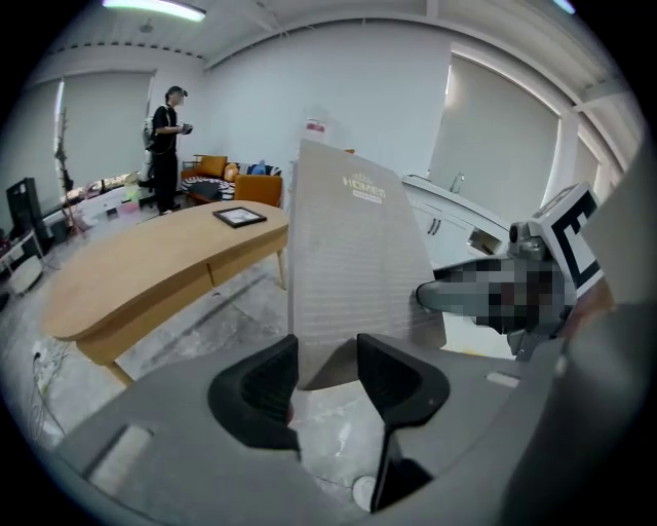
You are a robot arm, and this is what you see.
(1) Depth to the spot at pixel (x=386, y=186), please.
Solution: 17.3cm.
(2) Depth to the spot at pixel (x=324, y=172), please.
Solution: 14.5cm.
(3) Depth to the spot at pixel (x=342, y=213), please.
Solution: 13.4cm.
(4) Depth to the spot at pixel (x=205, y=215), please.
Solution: 56.4cm.
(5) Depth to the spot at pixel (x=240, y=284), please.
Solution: 87.5cm.
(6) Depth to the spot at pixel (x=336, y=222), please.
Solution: 12.9cm.
